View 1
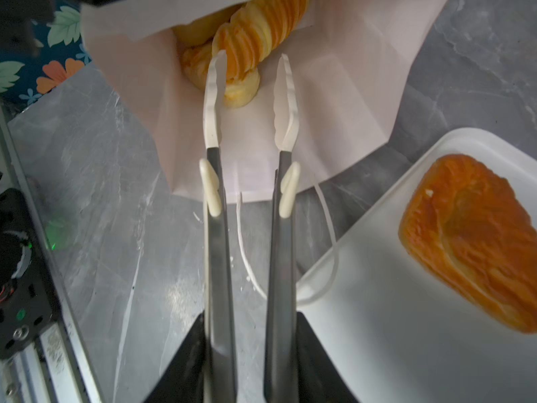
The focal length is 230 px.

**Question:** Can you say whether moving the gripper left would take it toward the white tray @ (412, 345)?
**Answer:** No

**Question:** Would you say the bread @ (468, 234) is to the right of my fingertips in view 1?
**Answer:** Yes

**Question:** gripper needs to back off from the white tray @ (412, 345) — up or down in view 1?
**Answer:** up

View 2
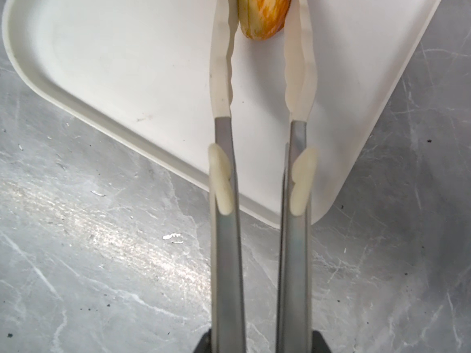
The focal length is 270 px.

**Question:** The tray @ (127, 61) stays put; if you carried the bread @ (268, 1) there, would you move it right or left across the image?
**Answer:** left

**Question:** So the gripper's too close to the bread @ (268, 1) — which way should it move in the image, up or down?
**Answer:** down

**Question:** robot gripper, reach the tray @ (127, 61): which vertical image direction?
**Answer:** up

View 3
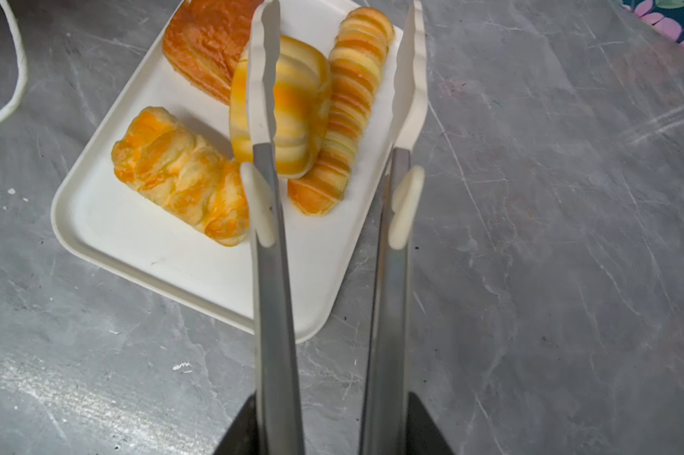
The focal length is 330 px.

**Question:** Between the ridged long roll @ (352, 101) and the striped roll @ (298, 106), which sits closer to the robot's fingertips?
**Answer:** striped roll

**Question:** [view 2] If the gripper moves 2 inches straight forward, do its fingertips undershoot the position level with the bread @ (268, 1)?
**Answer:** Yes

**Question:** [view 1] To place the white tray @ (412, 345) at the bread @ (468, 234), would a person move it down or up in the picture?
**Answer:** up

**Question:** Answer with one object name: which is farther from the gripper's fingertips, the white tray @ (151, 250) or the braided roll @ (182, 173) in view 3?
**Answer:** white tray

